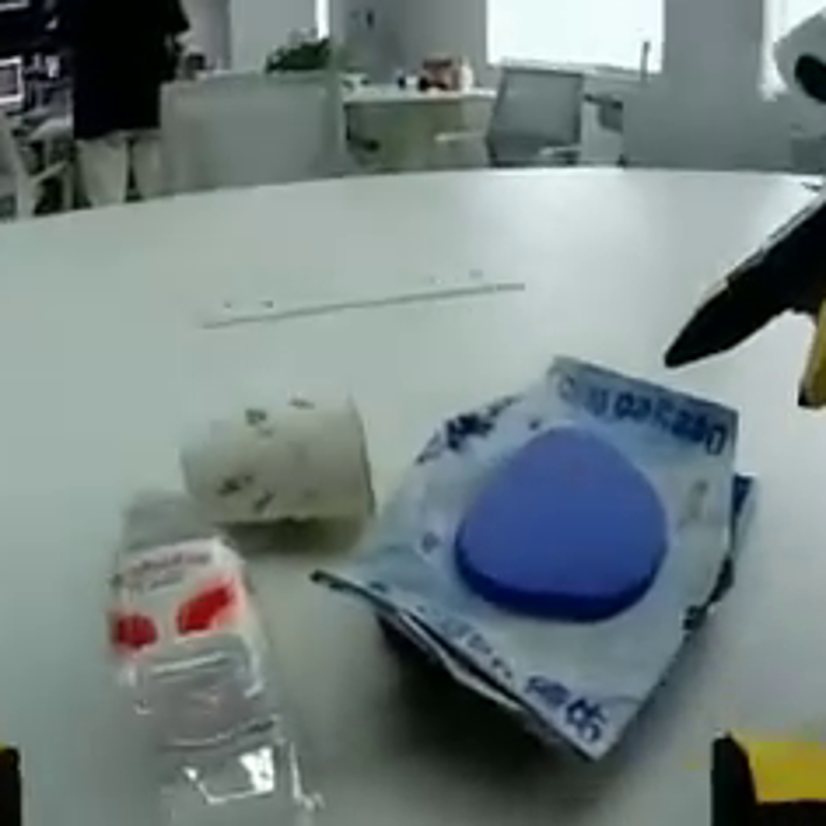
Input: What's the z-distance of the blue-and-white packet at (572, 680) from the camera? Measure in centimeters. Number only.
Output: 21.4
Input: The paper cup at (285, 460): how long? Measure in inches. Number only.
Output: 3.1
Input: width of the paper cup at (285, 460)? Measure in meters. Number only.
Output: 0.050
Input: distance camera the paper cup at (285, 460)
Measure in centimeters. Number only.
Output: 31.2
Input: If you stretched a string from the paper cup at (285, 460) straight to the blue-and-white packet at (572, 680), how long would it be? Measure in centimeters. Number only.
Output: 15.3
